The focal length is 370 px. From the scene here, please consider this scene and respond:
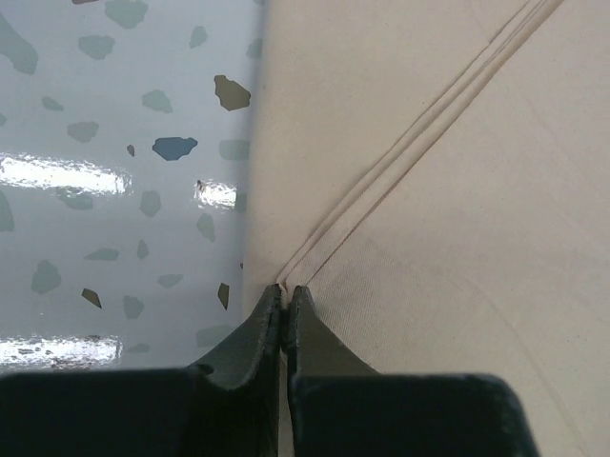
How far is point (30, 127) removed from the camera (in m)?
0.154

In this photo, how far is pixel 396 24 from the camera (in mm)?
205

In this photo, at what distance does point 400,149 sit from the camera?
0.202 meters

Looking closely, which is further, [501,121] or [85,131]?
[501,121]

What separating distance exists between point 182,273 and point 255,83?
0.328ft

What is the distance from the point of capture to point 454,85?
0.213 meters

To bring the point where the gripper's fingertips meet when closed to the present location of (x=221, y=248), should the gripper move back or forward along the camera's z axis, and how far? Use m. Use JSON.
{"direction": "forward", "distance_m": 0.032}

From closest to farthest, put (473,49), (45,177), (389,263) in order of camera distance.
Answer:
1. (45,177)
2. (389,263)
3. (473,49)

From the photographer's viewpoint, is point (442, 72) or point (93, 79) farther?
point (442, 72)

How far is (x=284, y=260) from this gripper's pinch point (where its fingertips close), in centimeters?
3.8

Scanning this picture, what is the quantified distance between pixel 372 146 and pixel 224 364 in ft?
0.496

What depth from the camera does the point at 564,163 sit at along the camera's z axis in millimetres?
235

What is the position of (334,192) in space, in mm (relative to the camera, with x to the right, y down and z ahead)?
(12, -20, 192)

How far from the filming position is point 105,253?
0.537ft

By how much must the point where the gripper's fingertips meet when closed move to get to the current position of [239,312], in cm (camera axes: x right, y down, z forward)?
(-2.7, 1.6, 3.4)

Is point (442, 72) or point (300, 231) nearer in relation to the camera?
point (300, 231)

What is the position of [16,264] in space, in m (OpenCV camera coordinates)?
(-0.123, 0.014, 0.153)

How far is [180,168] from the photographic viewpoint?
0.569 feet

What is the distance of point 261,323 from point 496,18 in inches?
9.19

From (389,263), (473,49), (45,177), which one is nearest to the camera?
(45,177)

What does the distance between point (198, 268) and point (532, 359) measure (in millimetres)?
203

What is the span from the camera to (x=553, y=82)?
234 millimetres

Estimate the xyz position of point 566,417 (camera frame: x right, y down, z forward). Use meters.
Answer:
(0.160, 0.117, 0.231)

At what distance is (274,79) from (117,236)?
0.105 m

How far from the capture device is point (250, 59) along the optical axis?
7.22 inches

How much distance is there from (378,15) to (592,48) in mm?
157

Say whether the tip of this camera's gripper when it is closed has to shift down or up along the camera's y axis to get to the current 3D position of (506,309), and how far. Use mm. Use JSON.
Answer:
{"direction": "down", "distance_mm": 22}
